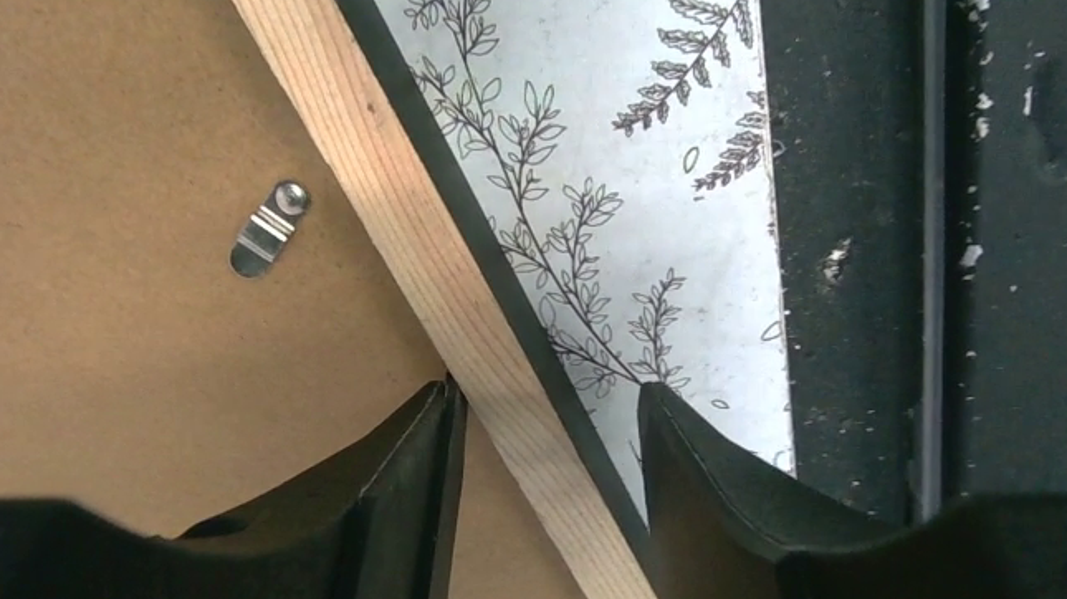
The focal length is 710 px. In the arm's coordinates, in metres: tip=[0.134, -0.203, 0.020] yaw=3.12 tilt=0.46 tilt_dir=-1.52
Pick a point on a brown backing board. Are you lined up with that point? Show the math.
Brown backing board: pixel (118, 379)
Where the gripper would land: (552, 390)
Error right in the picture ≈ -0.093 m
Error up in the picture ≈ 0.000 m
Picture right, in the arm's axes = (cos(yaw), sin(yaw)) = (cos(3.12), sin(3.12)) = (-1.000, 0.022)
Picture up, in the arm's axes = (-sin(yaw), cos(yaw)) = (-0.022, -1.000)
Move = error right × picture right + error up × picture up = -0.093 × (-1.000, 0.022) + 0.000 × (-0.022, -1.000) = (0.093, -0.002) m
New position = tip + move = (0.134, -0.203) + (0.093, -0.002) = (0.227, -0.205) m
Length of the move = √(0.093² + (-0.002)²) = 0.093 m
Lined up (within 0.02 m)? 0.093 ≥ 0.02, so no
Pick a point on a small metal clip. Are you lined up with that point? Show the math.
Small metal clip: pixel (268, 227)
Where the gripper would land: (552, 390)
Error right in the picture ≈ -0.054 m
Error up in the picture ≈ 0.036 m
Picture right, in the arm's axes = (cos(yaw), sin(yaw)) = (cos(3.12), sin(3.12)) = (-1.000, 0.022)
Picture up, in the arm's axes = (-sin(yaw), cos(yaw)) = (-0.022, -1.000)
Move = error right × picture right + error up × picture up = -0.054 × (-1.000, 0.022) + 0.036 × (-0.022, -1.000) = (0.053, -0.037) m
New position = tip + move = (0.134, -0.203) + (0.053, -0.037) = (0.187, -0.240) m
Length of the move = √(0.053² + (-0.037)²) = 0.065 m
Lined up (within 0.02 m)? 0.065 ≥ 0.02, so no
